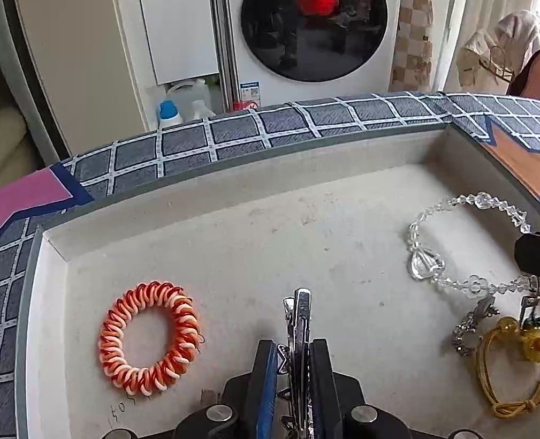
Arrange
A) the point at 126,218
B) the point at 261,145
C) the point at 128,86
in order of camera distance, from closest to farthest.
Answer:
1. the point at 126,218
2. the point at 261,145
3. the point at 128,86

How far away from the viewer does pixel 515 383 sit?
112 mm

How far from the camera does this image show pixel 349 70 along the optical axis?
1.10 m

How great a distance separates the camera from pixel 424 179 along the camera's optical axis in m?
0.22

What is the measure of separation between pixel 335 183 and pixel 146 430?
180mm

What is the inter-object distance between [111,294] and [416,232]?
179 millimetres

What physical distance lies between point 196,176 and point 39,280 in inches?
4.28

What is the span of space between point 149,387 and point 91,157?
0.22 m

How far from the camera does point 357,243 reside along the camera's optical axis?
0.18 m

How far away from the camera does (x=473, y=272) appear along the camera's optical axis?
0.16m

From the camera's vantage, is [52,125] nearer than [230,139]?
No

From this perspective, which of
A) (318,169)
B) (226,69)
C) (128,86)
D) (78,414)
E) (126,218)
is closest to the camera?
(78,414)

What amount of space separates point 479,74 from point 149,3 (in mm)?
1032

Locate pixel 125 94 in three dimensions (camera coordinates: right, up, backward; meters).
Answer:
(-0.383, 0.341, -0.777)

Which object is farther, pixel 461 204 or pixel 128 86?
pixel 128 86

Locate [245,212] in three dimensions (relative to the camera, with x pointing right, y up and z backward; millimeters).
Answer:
(-15, 4, -201)

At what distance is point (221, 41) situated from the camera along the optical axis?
2.684 feet

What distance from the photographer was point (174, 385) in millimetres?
129

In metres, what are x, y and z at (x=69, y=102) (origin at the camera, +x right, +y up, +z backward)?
(-0.544, 0.334, -0.741)

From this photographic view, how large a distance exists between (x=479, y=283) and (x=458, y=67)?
961mm

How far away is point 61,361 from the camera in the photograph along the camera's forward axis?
13.9 cm

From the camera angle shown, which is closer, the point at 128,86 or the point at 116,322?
the point at 116,322

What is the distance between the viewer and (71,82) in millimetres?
704
